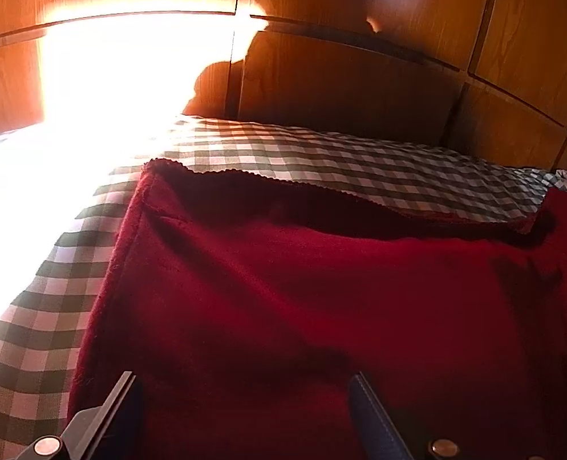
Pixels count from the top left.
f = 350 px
What's farther from the viewpoint: the spot at pixel 40,344 or the spot at pixel 441,142?
Answer: The spot at pixel 441,142
How far into the scene is the green-and-white checked bed cover at 27,319, counting from the camera?
Answer: 16.9 centimetres
Estimate depth: the dark red garment at 301,296.
Answer: 17.8 centimetres
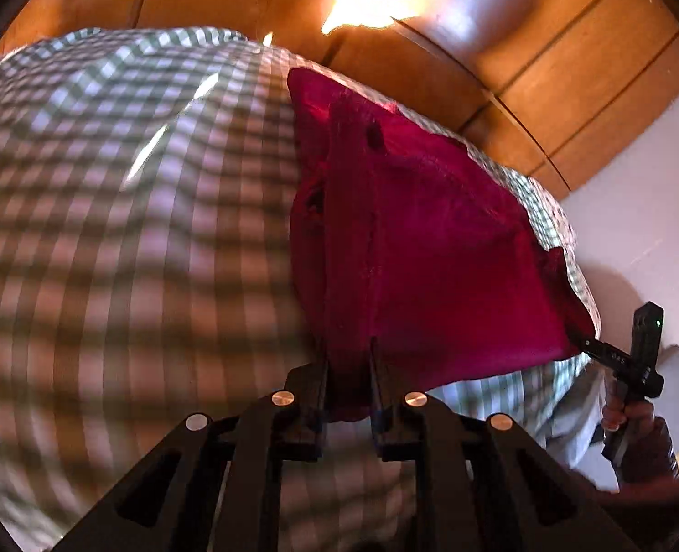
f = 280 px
What's farther from the viewpoint: the green-and-white checked cloth at 140,227 or the spot at pixel 390,401?
Answer: The green-and-white checked cloth at 140,227
How far into the scene is the spot at pixel 255,304, counting from the camera?
Answer: 13.9 centimetres
Estimate depth: the spot at pixel 337,349.
Answer: 10.5 centimetres
